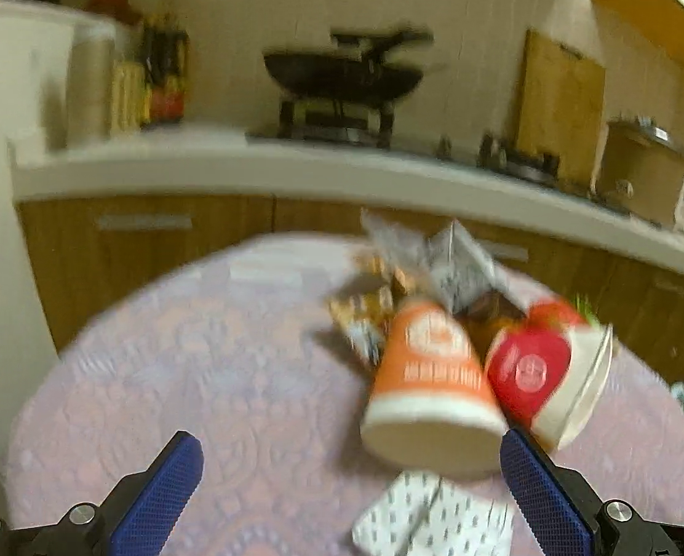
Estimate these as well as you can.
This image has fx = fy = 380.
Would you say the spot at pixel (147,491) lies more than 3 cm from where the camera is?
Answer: yep
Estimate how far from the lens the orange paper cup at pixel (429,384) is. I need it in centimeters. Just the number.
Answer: 19.2
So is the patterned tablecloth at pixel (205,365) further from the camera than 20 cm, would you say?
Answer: yep
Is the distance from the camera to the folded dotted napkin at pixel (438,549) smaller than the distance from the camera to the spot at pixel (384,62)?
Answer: yep
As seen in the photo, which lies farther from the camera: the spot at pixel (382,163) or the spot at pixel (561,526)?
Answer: spot at pixel (382,163)
